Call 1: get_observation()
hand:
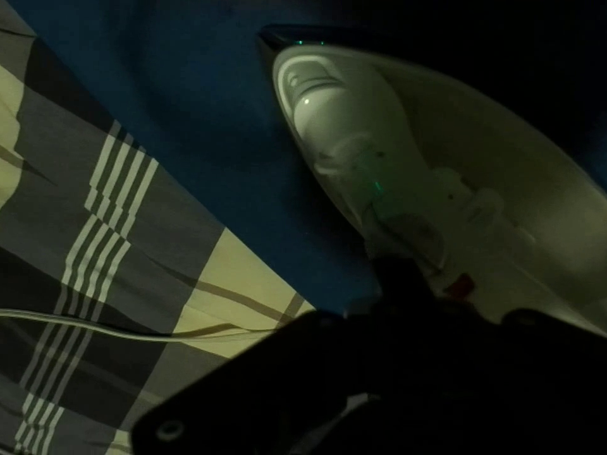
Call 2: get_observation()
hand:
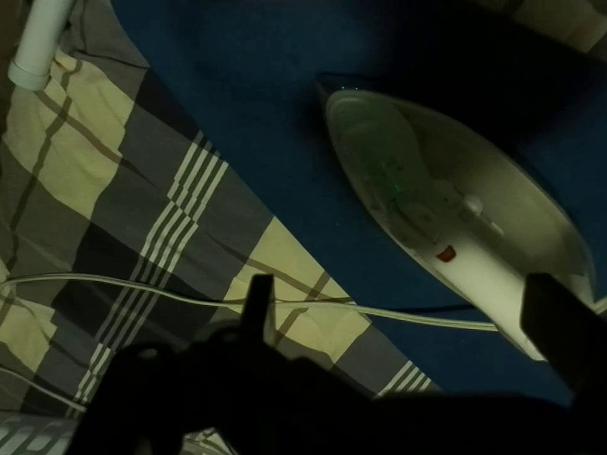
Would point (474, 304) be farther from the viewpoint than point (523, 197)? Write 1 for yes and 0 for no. 0
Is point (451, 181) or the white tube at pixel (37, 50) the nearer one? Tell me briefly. Pretty sure it's point (451, 181).
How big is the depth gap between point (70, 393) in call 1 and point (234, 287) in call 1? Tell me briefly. By about 7.8cm.
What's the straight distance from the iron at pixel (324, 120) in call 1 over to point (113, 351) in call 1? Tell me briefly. About 31.9cm, straight-line.
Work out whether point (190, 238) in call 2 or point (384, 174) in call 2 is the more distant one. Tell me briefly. Point (190, 238) in call 2 is deeper.
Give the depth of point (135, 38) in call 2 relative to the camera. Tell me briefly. It's 38.0cm away.
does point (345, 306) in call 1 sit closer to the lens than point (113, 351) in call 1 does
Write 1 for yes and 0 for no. 1
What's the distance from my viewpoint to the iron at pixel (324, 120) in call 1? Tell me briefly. About 20.2cm from the camera.
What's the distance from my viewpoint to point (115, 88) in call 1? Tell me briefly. About 29.3cm.
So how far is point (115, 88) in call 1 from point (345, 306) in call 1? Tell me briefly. About 22.0cm, straight-line.
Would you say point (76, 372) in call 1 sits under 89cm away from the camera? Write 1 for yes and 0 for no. 1
